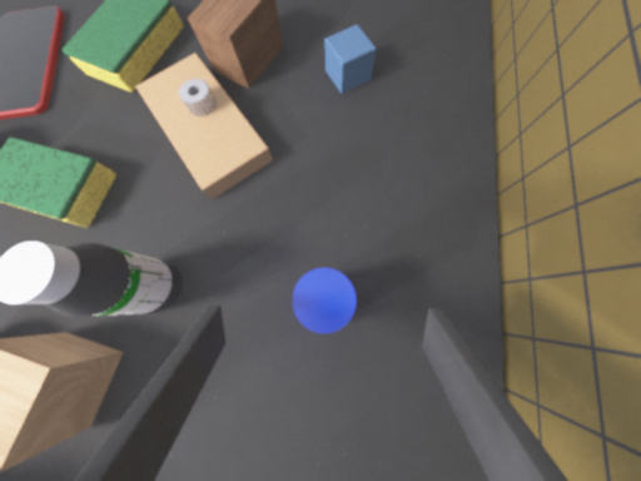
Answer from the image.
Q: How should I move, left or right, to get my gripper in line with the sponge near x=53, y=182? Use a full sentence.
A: To center on the sponge near x=53, y=182, the arm must translate left.
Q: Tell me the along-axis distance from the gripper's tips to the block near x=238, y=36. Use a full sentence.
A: Looking down the gripper's axis, the fingertips are behind the block near x=238, y=36 by 6.2 inches.
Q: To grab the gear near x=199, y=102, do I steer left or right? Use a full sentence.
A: For alignment with the gear near x=199, y=102, the direction of travel is left.
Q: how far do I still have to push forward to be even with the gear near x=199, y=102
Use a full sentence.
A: The along-axis distance from the fingertips to the gear near x=199, y=102 works out to 5.4 inches.
